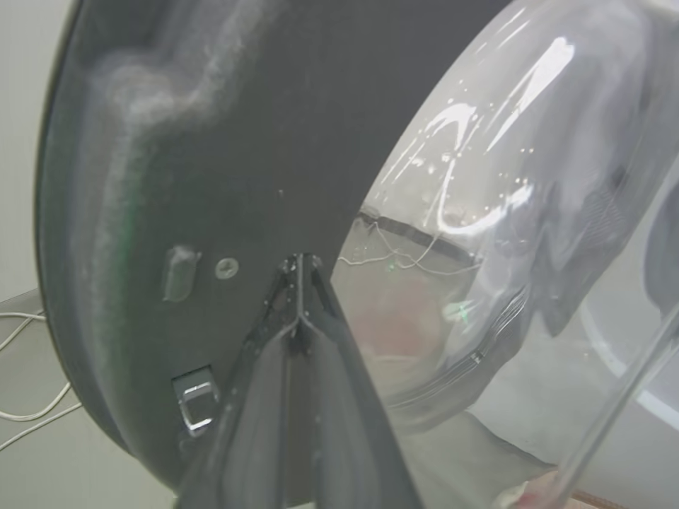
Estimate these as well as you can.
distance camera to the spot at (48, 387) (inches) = 24.9
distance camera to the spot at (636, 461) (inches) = 19.3
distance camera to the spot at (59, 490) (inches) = 19.1
